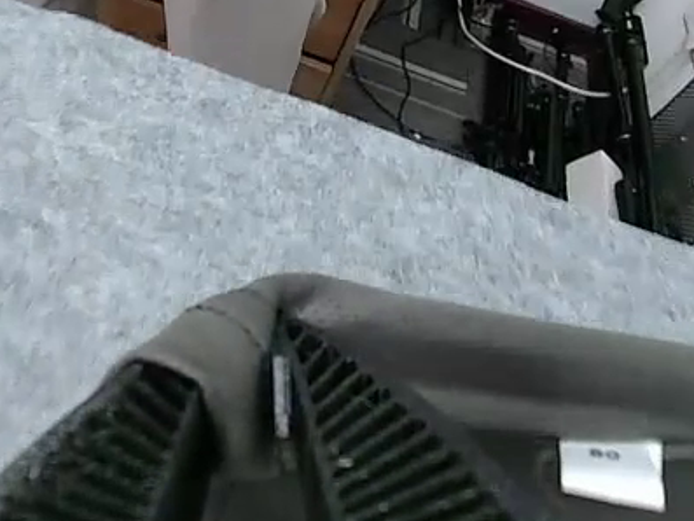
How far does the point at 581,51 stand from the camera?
132.7 cm

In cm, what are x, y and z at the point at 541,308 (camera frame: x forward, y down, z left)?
(31.3, 1.8, -7.4)

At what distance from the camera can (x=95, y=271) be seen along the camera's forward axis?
0.959 ft

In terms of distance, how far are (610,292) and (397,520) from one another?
10.23 inches

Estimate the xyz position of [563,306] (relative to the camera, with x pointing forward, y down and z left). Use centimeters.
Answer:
(31.7, 1.7, -8.3)

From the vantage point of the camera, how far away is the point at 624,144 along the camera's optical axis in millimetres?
1110

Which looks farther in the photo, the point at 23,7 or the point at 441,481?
the point at 23,7

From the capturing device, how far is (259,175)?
1.086 feet

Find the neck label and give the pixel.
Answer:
(607, 474)

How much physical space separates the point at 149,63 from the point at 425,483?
0.302m

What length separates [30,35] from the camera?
1.134 feet

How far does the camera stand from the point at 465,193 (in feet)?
1.101

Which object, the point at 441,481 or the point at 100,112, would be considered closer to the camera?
the point at 441,481

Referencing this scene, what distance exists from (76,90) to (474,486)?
295 millimetres

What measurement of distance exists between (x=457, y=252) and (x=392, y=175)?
1.72 inches

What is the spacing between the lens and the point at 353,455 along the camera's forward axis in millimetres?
96

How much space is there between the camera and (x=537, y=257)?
1.071 ft

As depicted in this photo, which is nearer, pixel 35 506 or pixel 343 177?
pixel 35 506
